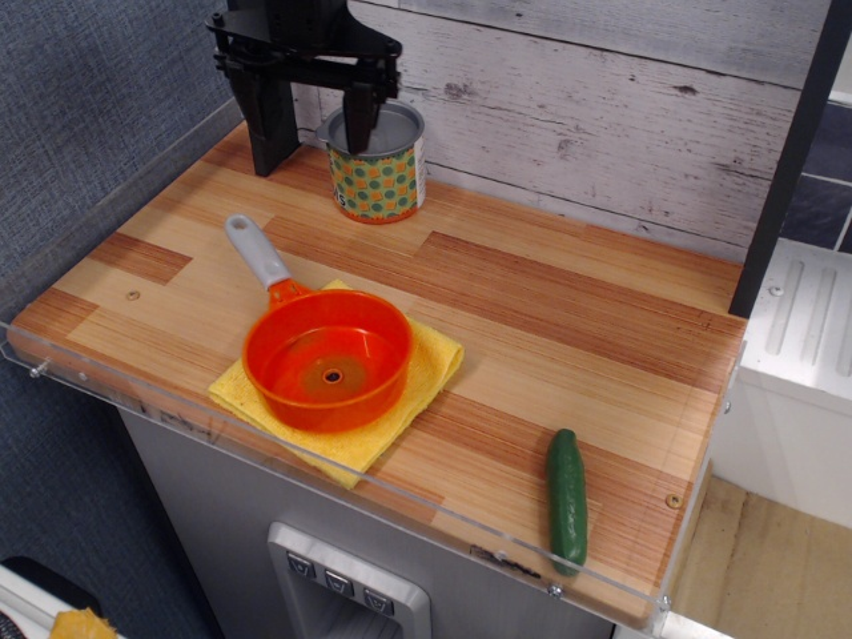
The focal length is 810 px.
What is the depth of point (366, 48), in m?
0.409
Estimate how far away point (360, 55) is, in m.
0.406
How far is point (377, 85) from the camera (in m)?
0.424
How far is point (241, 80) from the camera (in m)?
0.429
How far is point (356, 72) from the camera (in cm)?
42.6
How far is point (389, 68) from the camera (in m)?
0.416
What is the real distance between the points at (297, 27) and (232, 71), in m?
0.050
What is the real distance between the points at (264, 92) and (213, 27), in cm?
4.6
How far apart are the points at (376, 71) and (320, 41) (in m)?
0.032
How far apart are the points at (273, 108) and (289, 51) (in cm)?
6.7
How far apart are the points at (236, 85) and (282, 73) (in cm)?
2.6
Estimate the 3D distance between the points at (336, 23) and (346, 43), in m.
0.017
